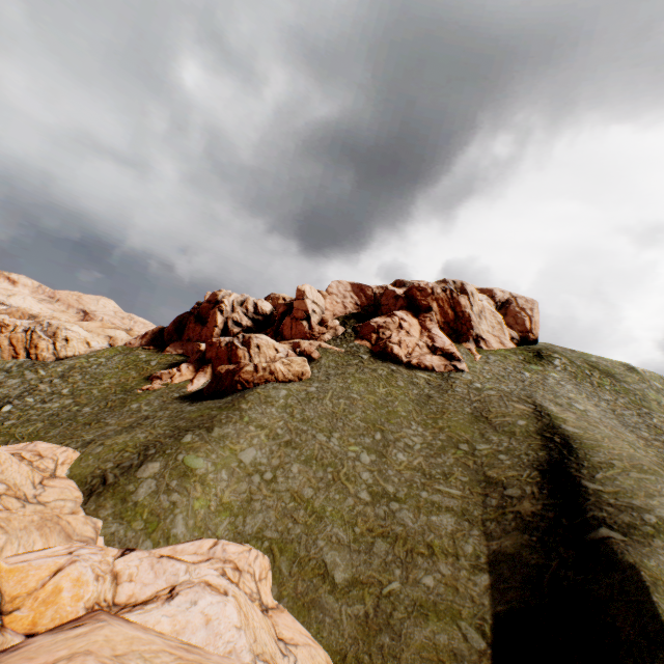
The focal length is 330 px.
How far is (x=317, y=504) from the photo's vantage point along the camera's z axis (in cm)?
2127

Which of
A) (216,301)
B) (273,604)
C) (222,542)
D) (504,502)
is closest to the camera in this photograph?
(273,604)

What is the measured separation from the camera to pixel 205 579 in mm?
12133

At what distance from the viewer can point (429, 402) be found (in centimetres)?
3547

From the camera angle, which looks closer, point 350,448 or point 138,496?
point 138,496

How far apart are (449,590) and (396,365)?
2807 cm

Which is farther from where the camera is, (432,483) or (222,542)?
(432,483)

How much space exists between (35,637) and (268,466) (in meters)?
17.4

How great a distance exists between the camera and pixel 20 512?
42.7 feet

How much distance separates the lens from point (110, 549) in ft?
40.5

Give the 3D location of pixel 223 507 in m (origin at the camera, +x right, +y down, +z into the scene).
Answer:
(-6.54, 10.60, 20.02)

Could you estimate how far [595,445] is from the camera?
24.3 metres

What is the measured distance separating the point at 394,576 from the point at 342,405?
16676 millimetres

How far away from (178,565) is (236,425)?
47.5ft

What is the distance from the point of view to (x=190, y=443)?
939 inches

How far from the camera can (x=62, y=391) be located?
126ft

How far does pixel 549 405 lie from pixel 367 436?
818 inches

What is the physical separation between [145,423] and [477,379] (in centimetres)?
3639

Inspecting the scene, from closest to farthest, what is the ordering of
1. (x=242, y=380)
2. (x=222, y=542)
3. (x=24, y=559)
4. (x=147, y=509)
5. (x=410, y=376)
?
(x=24, y=559) → (x=222, y=542) → (x=147, y=509) → (x=242, y=380) → (x=410, y=376)

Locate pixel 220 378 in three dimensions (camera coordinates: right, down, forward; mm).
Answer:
(-11789, 4880, 35094)

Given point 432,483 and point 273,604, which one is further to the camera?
point 432,483

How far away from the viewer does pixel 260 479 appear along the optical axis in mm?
22516

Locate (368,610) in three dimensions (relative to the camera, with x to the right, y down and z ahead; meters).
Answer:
(1.68, 12.68, 15.11)
